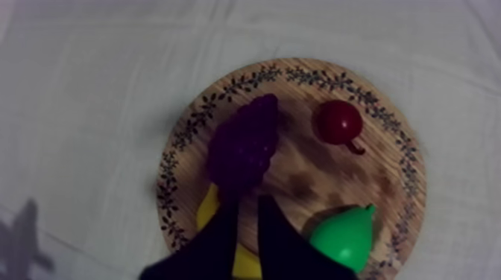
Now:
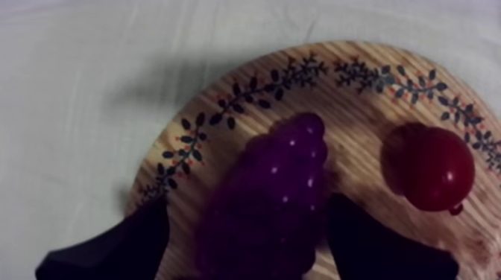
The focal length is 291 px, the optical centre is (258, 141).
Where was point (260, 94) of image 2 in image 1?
[246, 84]
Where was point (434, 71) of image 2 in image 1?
[344, 73]
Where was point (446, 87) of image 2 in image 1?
[352, 82]
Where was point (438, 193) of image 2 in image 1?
[336, 131]
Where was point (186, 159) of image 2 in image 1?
[204, 117]
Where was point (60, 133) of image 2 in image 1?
[120, 105]
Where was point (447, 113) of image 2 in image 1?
[353, 96]
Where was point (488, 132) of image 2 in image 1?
[383, 107]
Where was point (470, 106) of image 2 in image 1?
[369, 93]
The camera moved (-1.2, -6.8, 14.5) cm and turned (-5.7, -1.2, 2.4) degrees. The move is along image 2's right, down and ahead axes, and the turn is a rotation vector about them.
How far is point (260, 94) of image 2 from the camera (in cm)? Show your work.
Match in image 1: (246, 84)
Lens distortion: small
Without the rotation = (246, 84) rotated by (5.7, 1.2, -2.4) degrees = (249, 54)
Parallax in y = 54 - 94 = -40 px
Pixels from centre = 54 - 141 = -87 px
Depth = (focal length × move down - pixels from centre × move ahead) / parallax = (291 × (-6.8) - (-87) × 14.5) / (-40) = (-1978.8 - (-1261.5)) / (-40) = -717.3 / (-40) = 17.9 cm
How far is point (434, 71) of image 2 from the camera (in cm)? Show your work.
Match in image 1: (344, 73)
Lens distortion: too large to triangulate
Depth by eye ≈ 15.7 cm
